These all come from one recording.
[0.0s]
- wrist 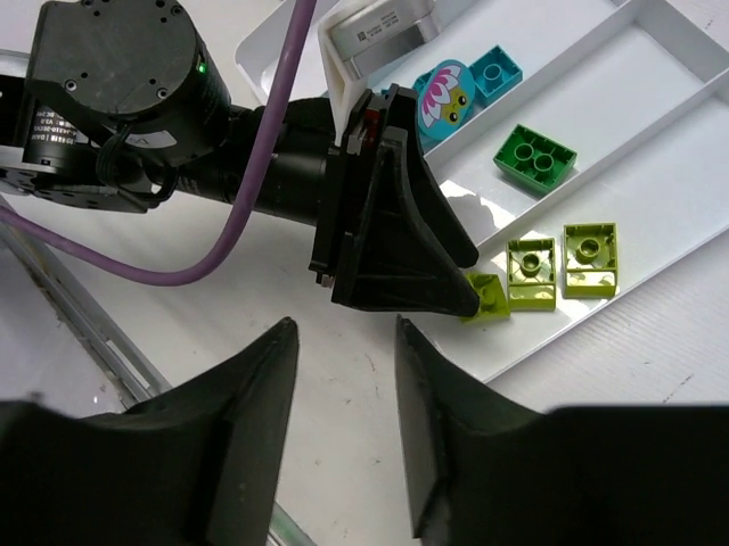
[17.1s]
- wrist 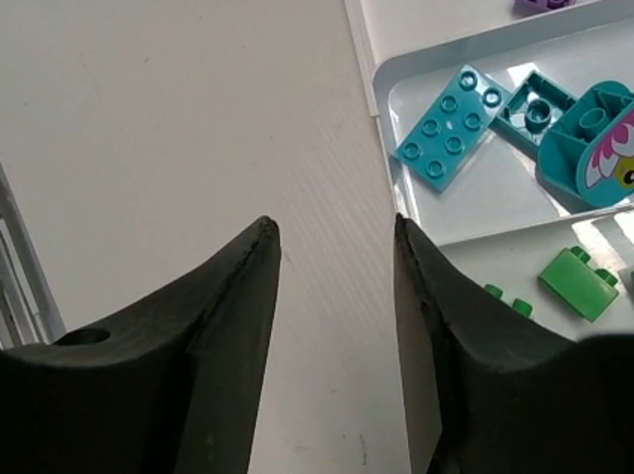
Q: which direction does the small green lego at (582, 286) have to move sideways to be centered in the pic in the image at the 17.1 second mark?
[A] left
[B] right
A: A
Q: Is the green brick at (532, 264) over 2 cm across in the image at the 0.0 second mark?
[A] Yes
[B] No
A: A
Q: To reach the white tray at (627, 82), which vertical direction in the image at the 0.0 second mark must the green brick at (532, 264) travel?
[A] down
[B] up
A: B
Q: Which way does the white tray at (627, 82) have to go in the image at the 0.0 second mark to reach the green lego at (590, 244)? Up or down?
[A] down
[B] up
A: A
